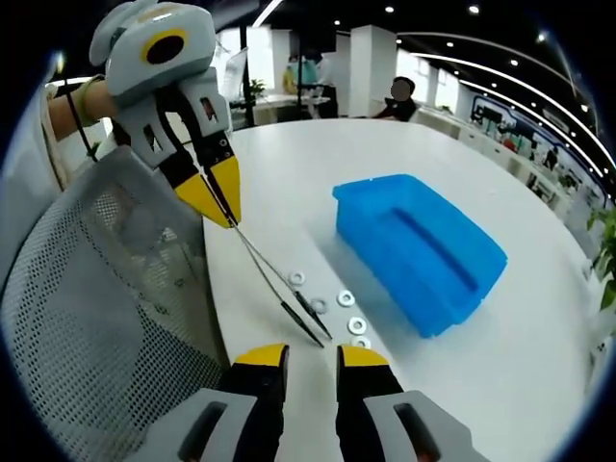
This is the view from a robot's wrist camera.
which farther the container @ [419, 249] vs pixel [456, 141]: pixel [456, 141]
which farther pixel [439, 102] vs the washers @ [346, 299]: pixel [439, 102]
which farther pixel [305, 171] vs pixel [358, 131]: pixel [358, 131]
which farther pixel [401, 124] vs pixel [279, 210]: pixel [401, 124]
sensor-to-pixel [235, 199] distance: 0.134 m
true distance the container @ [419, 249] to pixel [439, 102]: 6.232 m
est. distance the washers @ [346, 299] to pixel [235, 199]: 0.121 m
